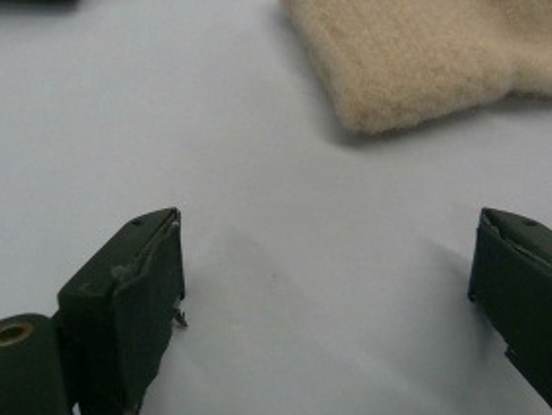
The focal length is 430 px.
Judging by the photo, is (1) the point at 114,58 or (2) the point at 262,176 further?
(1) the point at 114,58

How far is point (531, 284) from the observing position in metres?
0.069

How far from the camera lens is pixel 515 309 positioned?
2.91 inches

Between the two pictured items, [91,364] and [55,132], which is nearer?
[91,364]

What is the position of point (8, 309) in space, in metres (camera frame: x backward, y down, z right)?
(-0.107, 0.025, -0.066)

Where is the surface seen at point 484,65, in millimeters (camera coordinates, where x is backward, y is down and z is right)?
(-122, -41, 61)

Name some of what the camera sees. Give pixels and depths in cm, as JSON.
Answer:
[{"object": "beige glove cuff", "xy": [466, 44], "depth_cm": 12.4}]

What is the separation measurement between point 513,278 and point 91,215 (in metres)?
0.104

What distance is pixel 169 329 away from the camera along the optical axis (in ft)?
0.283

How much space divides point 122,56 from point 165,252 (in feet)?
0.323

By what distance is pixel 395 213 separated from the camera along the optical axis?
4.59 inches

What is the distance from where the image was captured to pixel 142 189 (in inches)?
4.86

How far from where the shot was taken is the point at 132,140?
5.21 inches

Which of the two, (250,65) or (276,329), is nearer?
(276,329)

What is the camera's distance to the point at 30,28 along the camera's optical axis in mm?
159

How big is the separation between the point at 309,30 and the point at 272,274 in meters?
0.079

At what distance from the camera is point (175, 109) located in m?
0.138
